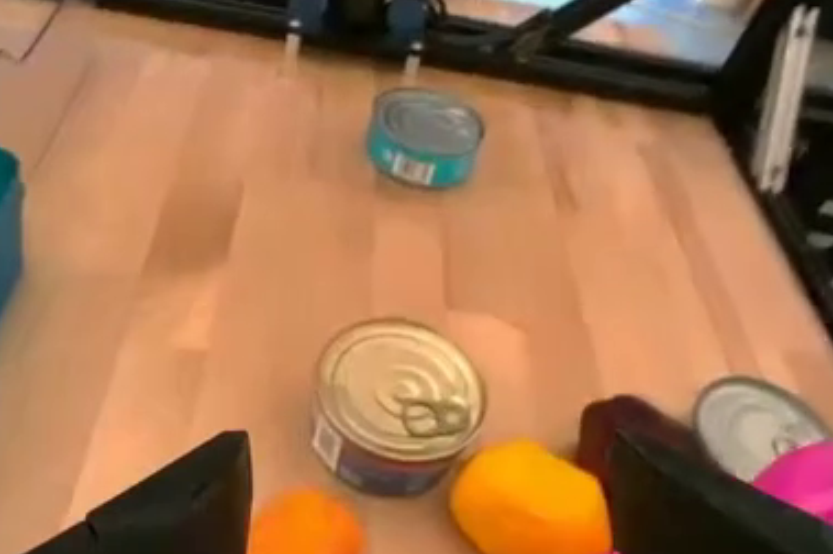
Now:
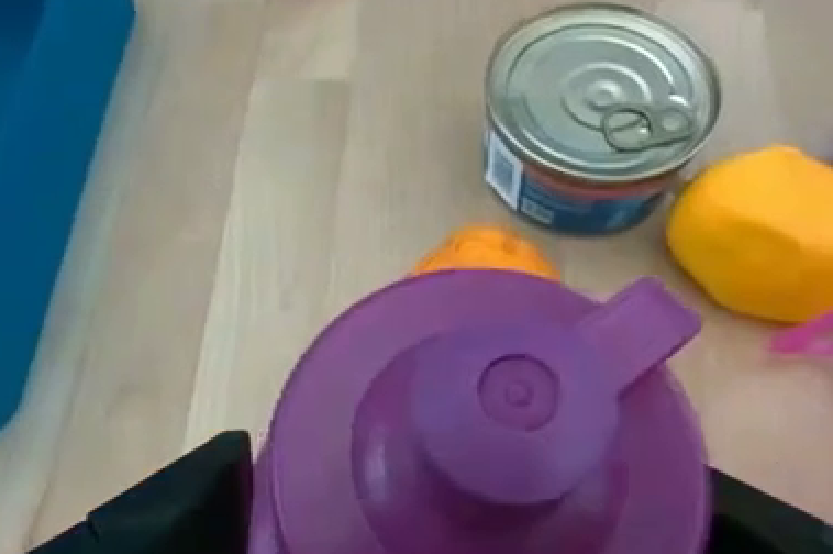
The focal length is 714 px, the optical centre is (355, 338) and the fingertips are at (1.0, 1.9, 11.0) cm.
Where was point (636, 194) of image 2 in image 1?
[426, 470]
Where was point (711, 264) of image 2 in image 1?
[481, 529]
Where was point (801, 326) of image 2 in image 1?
out of view
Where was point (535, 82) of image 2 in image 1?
[354, 375]
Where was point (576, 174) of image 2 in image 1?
[381, 453]
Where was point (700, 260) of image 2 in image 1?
[473, 525]
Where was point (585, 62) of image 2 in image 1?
[392, 363]
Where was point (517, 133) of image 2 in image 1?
[338, 414]
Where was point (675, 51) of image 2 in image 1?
[458, 362]
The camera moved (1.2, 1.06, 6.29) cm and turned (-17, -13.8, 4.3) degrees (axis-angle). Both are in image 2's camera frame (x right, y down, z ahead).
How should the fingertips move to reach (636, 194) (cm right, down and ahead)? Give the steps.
In image 1: (426, 470)
Lens distortion: small
Without the rotation = (426, 470) rotated by (17, 13.8, -4.3) degrees = (609, 244)
Disparity in y = 244 − 194 = 50 px
Pixels from centre = 244 − 338 = -94 px
Depth = (focal length × move down − pixels from centre × move ahead) / disparity = (714 × 1.06 − (-94) × 6.29) / 50 = (756.84 − (-591.26)) / 50 = 1348.1 / 50 = 27.0 cm
Right of the camera = (x − centre x) × depth / focal length = (636 − 355) × 27.0 / 714 = 10.6 cm
Down from the camera = (y − centre y) × depth / focal length = (194 − 338) × 27.0 / 714 = -5.4 cm
Offset = (right, down, depth) − fingertips = (10.6, -5.4, 27.0) − (1.0, 1.9, 11.0) = (9.6, -7.3, 16.0) cm
Would closing now pinch that exact spot? no
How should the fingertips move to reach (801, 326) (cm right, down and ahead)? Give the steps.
In image 1: out of view, so can't triangulate
Estimated depth ≈ 26.5 cm
Right of the camera ≈ 16.7 cm
Down from the camera ≈ -0.5 cm
Offset = (right, down, depth) − fingertips = (16.7, -0.5, 26.5) − (1.0, 1.9, 11.0) = (15.7, -2.4, 15.5) cm
Would closing now pinch that exact spot? no
